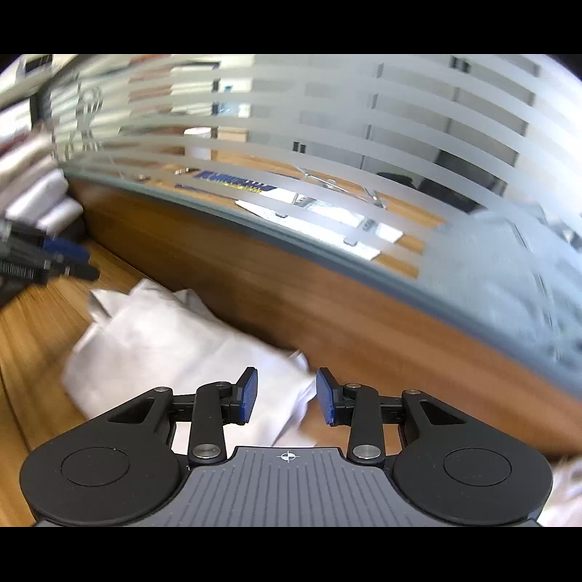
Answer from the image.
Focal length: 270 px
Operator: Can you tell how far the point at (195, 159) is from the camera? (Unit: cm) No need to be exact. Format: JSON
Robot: {"estimate_cm": 22}
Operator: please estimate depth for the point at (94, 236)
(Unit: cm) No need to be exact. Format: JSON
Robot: {"estimate_cm": 39}
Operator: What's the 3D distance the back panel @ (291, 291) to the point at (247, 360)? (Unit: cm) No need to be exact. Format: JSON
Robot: {"estimate_cm": 8}
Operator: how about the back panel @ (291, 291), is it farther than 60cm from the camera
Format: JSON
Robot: {"estimate": false}
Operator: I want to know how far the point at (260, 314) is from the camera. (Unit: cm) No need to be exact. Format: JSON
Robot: {"estimate_cm": 28}
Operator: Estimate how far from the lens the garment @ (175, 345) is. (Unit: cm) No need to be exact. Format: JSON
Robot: {"estimate_cm": 26}
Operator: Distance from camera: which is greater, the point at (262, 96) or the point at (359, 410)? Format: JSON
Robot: {"estimate": "point at (262, 96)"}
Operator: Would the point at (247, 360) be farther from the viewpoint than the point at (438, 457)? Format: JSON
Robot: {"estimate": true}
